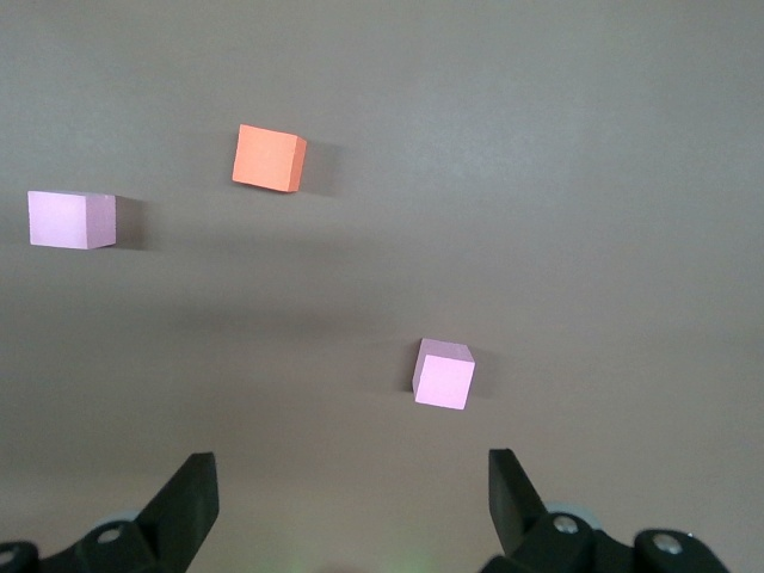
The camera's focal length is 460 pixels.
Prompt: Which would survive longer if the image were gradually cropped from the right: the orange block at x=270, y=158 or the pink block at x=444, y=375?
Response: the orange block

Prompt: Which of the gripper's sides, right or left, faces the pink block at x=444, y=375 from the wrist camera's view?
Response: right

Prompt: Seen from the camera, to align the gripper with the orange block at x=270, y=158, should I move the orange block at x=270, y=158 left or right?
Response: right

